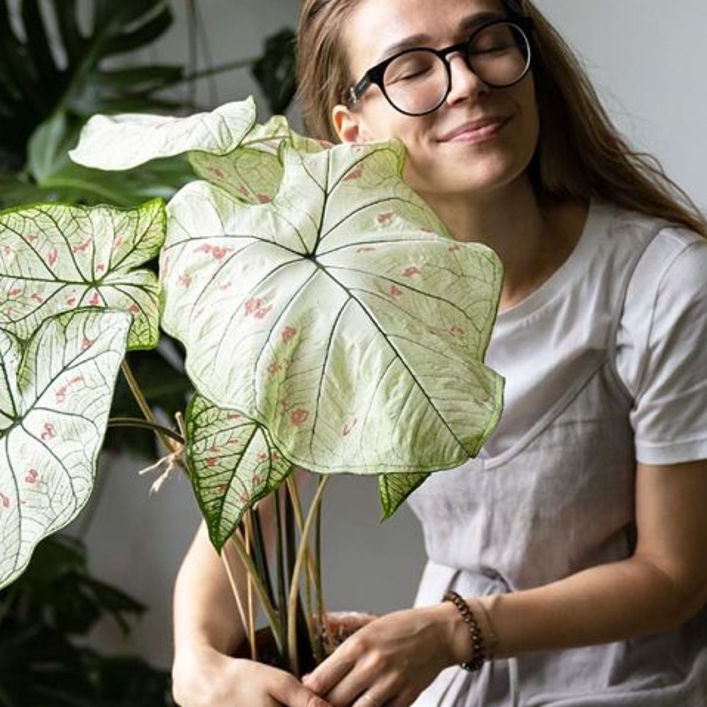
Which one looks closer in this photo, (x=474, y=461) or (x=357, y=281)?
(x=357, y=281)

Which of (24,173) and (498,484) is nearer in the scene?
(498,484)

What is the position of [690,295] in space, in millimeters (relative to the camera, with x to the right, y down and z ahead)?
(274, -47, 1231)

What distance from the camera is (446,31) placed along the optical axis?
1209mm

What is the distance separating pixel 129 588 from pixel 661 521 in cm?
150

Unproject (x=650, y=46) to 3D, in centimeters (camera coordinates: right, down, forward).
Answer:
(46, -48, 234)

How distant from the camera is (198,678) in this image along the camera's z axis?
113cm

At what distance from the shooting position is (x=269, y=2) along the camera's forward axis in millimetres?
2426

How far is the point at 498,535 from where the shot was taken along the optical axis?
1.33m

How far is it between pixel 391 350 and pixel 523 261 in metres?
0.52

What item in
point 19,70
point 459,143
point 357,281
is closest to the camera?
point 357,281

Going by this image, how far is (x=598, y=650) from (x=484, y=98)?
48 cm

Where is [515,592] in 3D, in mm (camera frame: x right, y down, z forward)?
(129, 189, 1208)

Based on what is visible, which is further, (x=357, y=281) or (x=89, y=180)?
(x=89, y=180)

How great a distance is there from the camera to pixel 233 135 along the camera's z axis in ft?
3.23

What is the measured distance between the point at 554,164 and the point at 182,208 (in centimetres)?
51

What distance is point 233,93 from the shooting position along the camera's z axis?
96.8 inches

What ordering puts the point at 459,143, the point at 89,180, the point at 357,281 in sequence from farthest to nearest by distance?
1. the point at 89,180
2. the point at 459,143
3. the point at 357,281

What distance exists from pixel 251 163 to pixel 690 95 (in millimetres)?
1533

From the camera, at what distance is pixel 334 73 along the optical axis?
1313 mm

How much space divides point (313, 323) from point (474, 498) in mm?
527

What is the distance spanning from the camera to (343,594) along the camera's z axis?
258 cm

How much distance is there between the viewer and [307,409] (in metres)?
0.82
